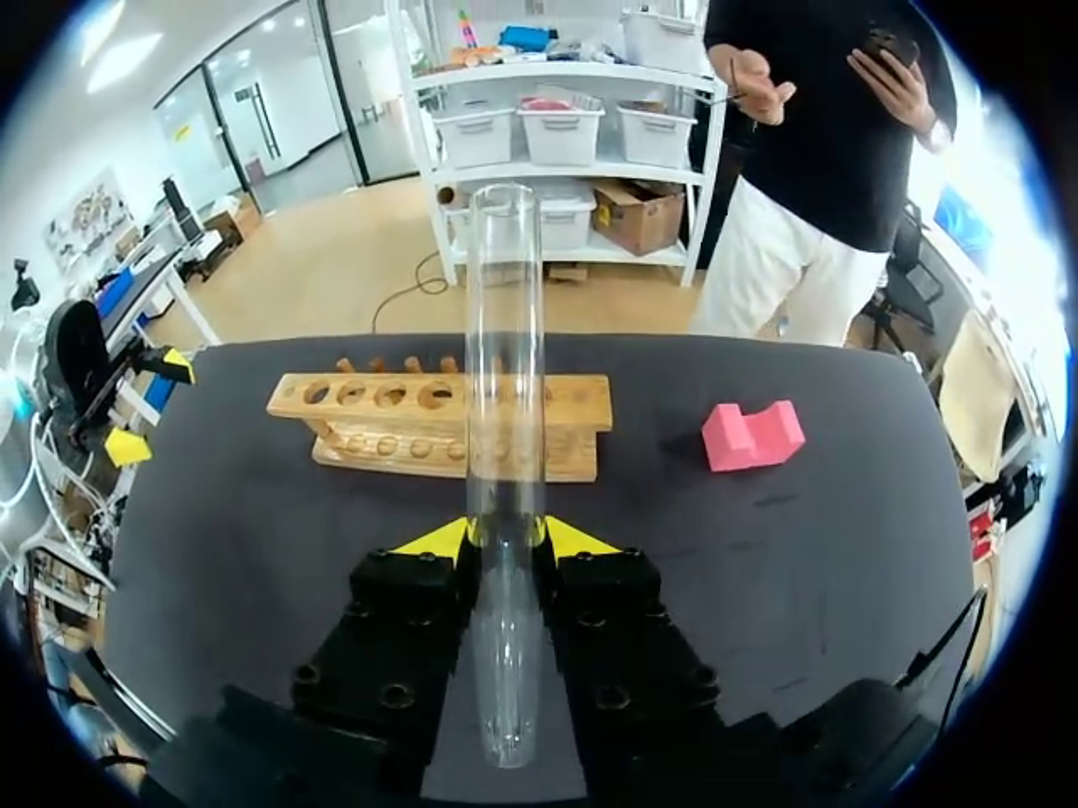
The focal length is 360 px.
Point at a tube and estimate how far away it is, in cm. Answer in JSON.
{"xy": [507, 388], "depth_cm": 9.8}
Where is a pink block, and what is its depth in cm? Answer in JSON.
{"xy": [765, 438], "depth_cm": 24.0}
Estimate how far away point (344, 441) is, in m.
0.277
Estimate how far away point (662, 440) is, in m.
0.275
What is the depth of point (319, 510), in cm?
25.6
